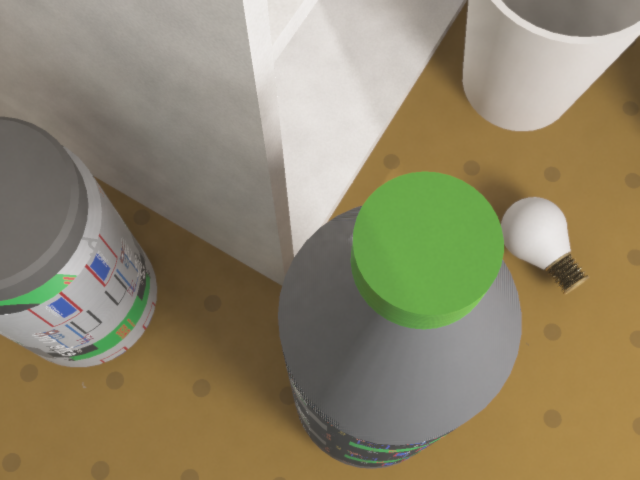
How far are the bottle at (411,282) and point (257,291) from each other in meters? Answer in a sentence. The distance separating the bottle at (411,282) and point (257,291) is roughly 0.220 m.
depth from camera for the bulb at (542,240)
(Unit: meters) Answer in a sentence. The z-distance from the camera to the bulb at (542,240) is 0.357 m.
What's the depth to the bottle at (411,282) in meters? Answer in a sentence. The depth of the bottle at (411,282) is 0.162 m.
